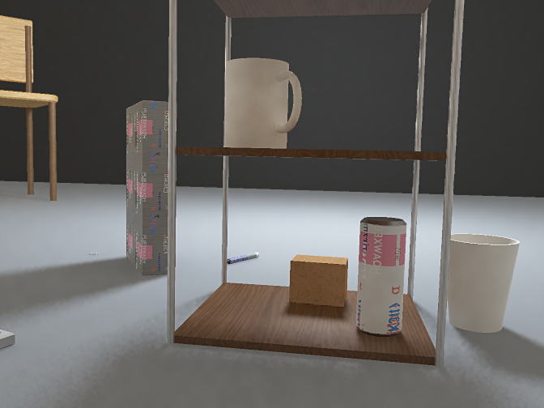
### How far does point column 272, row 141 lie from the point of view of this shot? Reply in plain English.
Point column 272, row 141 has a depth from the camera of 644 millimetres.

### Is the box at column 147, row 186 farther from the camera than the cup at column 480, row 280? (yes/no)
yes

### Judging from the image, how far is the cup at column 480, row 280 from the can at column 380, row 276? Reply in plain English.
The distance from the cup at column 480, row 280 to the can at column 380, row 276 is 142 millimetres.

### Which is closer to the camera if you compare point column 14, row 255 and the mug at column 259, row 103? Reply in plain English.
In the comparison between point column 14, row 255 and the mug at column 259, row 103, the closer to the camera is the mug at column 259, row 103.

